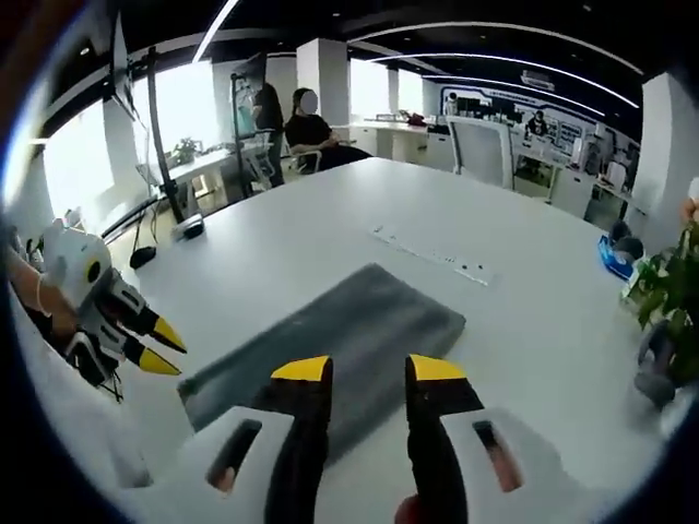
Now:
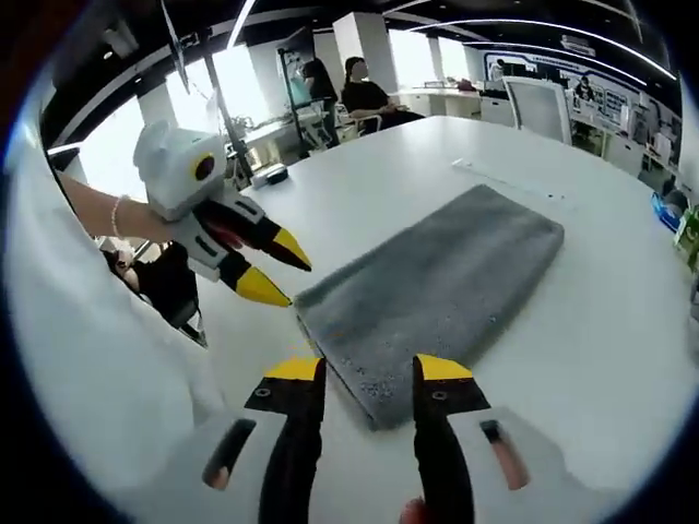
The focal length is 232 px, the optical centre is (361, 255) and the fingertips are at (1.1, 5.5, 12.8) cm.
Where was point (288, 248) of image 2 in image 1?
[164, 335]
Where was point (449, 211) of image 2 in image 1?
[325, 303]
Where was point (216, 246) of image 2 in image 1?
[117, 333]
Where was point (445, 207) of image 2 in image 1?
[324, 297]
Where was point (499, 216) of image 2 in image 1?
[385, 307]
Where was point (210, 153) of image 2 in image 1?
[96, 258]
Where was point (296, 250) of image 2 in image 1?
[171, 336]
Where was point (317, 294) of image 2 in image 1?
[193, 385]
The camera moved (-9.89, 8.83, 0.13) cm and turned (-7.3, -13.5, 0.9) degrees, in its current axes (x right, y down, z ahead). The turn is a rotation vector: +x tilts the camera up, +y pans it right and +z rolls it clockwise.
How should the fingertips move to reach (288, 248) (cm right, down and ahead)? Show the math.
In image 1: (164, 335)
Lens distortion: too large to triangulate
Depth ≈ 21.2 cm
Right of the camera ≈ -6.9 cm
Down from the camera ≈ -0.7 cm
From the fingertips = (right, down, depth) - fingertips = (-6.9, -0.7, 21.2) - (1.1, 5.5, 12.8) = (-8.0, -6.2, 8.4) cm
Between the fingers? no
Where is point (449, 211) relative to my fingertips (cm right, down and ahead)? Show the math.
In image 1: (325, 303)
Lens distortion: too large to triangulate
Depth ≈ 30.9 cm
Right of the camera ≈ 12.5 cm
Down from the camera ≈ -6.3 cm
From the fingertips = (right, down, depth) - fingertips = (12.5, -6.3, 30.9) - (1.1, 5.5, 12.8) = (11.4, -11.8, 18.1) cm
Between the fingers? no
